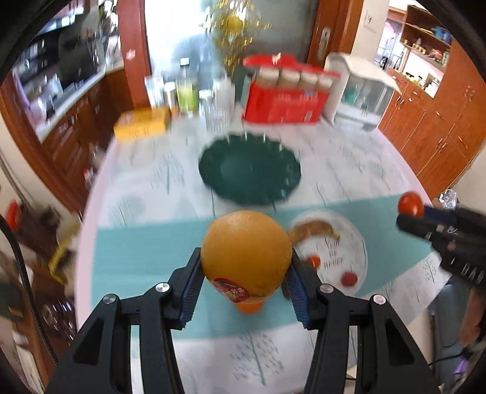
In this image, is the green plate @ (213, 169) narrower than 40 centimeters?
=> yep
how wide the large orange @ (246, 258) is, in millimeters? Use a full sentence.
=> For the large orange @ (246, 258), the width is 46 millimeters.
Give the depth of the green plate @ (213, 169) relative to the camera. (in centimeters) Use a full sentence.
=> The distance between the lens and the green plate @ (213, 169) is 42.7 centimeters.
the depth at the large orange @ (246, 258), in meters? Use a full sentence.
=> The camera is separated from the large orange @ (246, 258) by 0.085 meters.
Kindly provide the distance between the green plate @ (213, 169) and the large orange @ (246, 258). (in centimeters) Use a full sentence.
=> The distance of the green plate @ (213, 169) from the large orange @ (246, 258) is about 36.6 centimeters.
